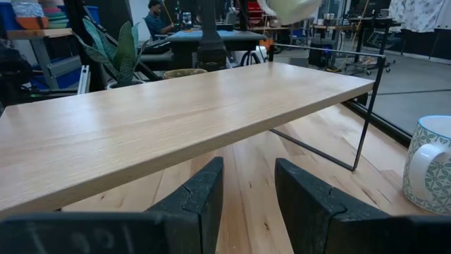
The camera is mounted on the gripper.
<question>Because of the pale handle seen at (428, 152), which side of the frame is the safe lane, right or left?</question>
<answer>left</answer>
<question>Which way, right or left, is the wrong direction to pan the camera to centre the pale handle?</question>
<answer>left</answer>
